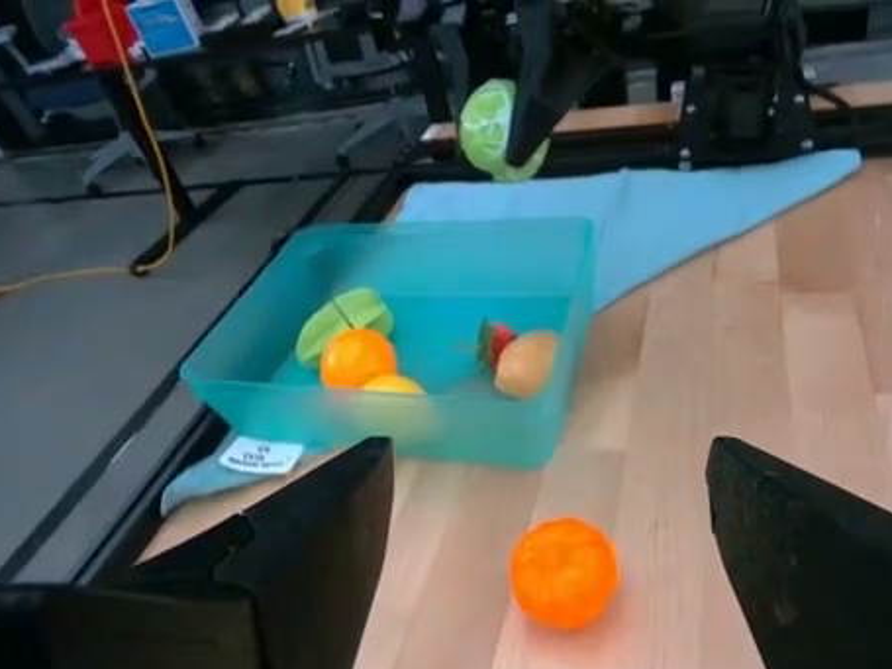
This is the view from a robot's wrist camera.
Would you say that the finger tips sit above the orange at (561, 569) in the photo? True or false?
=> True.
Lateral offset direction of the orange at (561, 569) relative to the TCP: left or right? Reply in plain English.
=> Right for the orange at (561, 569).
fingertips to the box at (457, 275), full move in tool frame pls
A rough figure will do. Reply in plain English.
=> Move the gripper 43 mm to the left, 57 mm down and 413 mm forward.
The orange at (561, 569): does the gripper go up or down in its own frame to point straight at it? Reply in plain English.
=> You'd move down.
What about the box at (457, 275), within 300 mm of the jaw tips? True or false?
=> False
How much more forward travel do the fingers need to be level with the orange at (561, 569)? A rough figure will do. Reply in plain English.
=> Estimated 140 mm.
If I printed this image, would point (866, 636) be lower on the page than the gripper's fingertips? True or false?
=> True.
